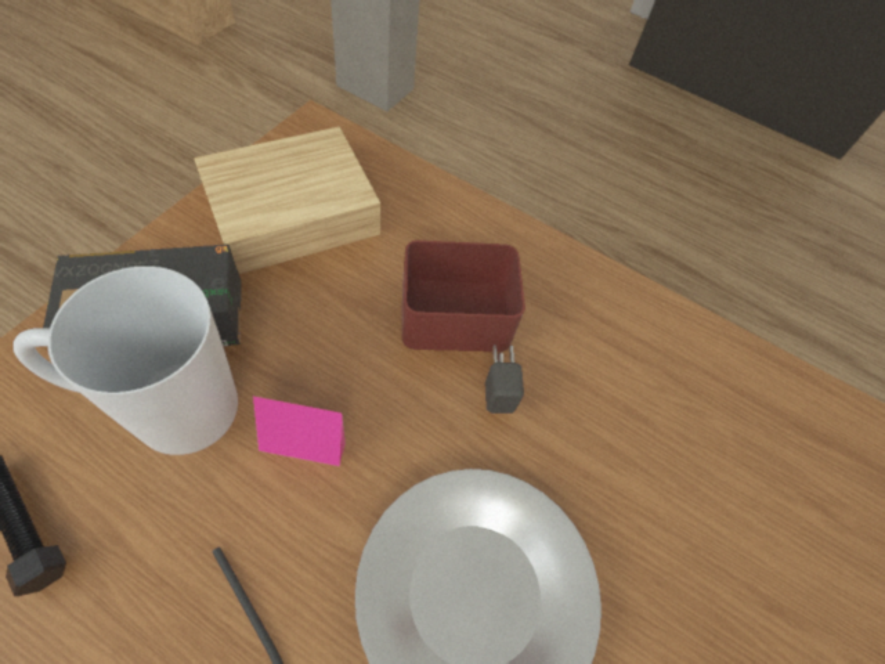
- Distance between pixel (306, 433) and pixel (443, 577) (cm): 12.5
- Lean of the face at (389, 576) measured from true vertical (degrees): 60
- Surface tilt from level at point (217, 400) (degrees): 86
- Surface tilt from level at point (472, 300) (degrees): 0
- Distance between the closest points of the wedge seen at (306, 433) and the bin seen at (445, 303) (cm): 8.9
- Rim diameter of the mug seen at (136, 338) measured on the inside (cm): 7.9
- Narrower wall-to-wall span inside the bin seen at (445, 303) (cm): 6.4
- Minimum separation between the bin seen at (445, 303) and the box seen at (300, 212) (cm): 5.4
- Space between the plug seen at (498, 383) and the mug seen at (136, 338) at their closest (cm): 17.5
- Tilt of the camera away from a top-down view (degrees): 32
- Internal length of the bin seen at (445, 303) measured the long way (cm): 8.4
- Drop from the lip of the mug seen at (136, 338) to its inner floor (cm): 10.3
